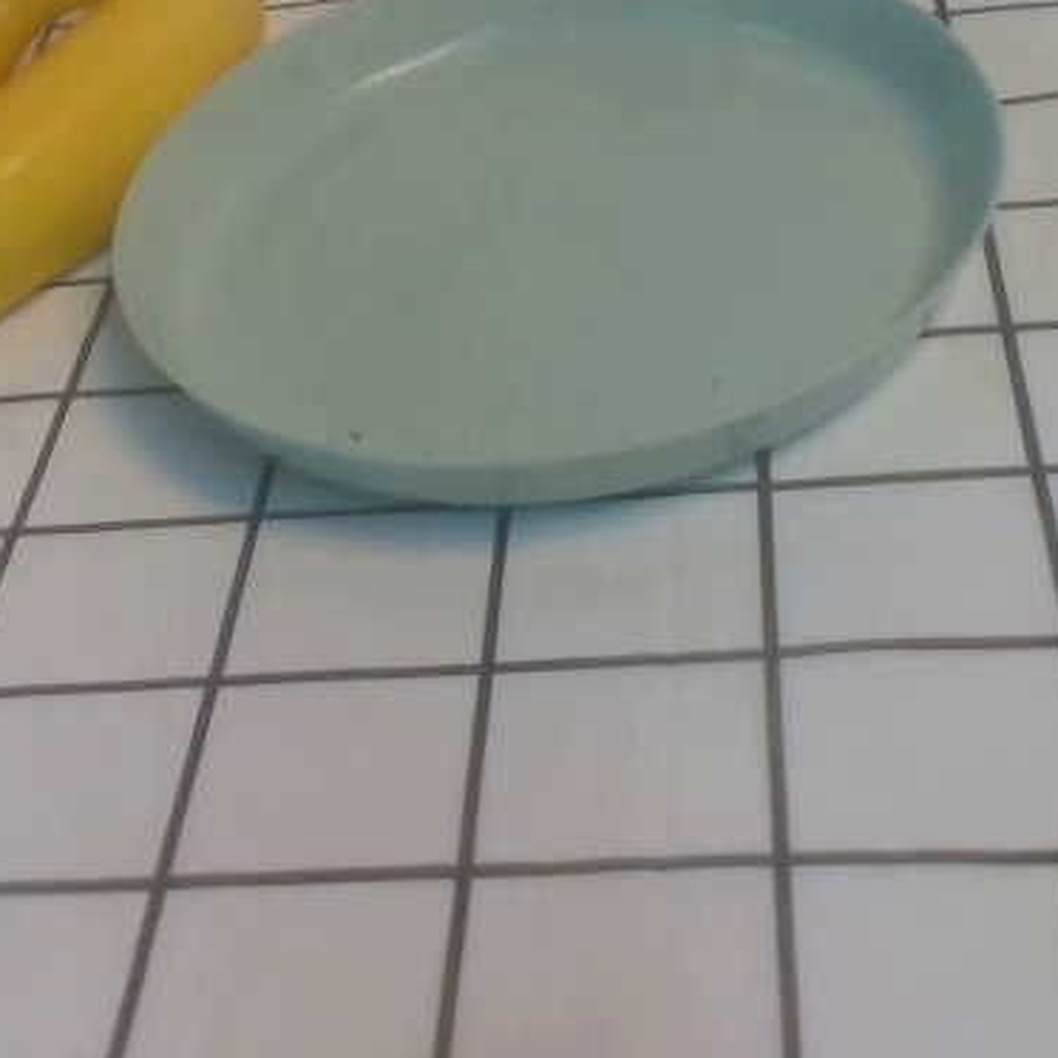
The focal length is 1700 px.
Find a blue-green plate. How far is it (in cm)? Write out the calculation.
Location: (546, 199)
Edge pixels: (119, 288), (1003, 161)
Size in the image = sqrt((1003 - 119)**2 + (288 - 161)**2) = 893 px
Real size ~ 18.3 cm
Depth = focal length * real size / size in the image = 1700 * 18.3 / 893 = 34.8 cm
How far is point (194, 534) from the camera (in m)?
0.322
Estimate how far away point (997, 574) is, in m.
0.291
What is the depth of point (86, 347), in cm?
36.8
